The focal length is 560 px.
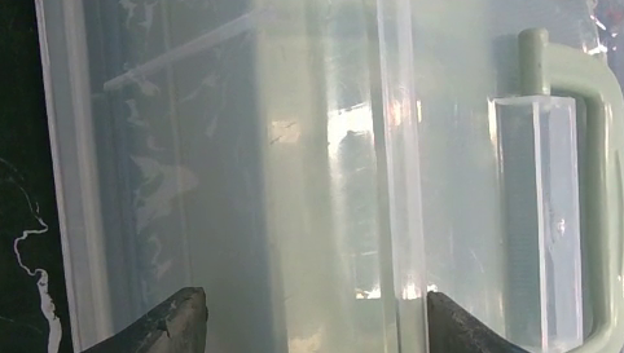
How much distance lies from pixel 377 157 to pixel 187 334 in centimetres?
6.4

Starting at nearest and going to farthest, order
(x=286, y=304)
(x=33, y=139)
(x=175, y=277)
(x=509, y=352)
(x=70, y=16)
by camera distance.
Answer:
(x=509, y=352) < (x=286, y=304) < (x=175, y=277) < (x=70, y=16) < (x=33, y=139)

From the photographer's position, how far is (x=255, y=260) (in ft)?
0.458

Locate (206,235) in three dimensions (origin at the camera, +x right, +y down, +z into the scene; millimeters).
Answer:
(-29, 17, 156)

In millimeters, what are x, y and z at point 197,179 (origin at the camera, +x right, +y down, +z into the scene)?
(-32, 1, 160)

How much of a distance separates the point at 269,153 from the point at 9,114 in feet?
0.635

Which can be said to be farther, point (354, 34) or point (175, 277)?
point (175, 277)

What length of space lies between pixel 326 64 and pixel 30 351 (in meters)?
0.224

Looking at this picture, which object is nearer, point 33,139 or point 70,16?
point 70,16

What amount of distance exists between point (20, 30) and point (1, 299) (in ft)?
0.427

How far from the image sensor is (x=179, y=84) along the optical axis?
0.542 feet

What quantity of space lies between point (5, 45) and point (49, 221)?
86 millimetres

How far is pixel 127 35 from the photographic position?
0.188 metres

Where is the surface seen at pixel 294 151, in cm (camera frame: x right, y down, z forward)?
(-0.4, -0.6, 13.7)

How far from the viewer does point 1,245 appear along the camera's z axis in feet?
0.874

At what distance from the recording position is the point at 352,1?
14.2 cm

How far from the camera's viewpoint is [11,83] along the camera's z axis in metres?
0.274

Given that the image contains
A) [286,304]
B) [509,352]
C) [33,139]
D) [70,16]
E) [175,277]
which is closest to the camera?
[509,352]

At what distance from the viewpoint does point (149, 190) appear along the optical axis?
7.15 inches

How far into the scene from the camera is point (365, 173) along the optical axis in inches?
5.62

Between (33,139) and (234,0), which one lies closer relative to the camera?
(234,0)

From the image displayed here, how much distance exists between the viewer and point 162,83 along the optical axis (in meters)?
0.172

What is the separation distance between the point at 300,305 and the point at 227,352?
30mm
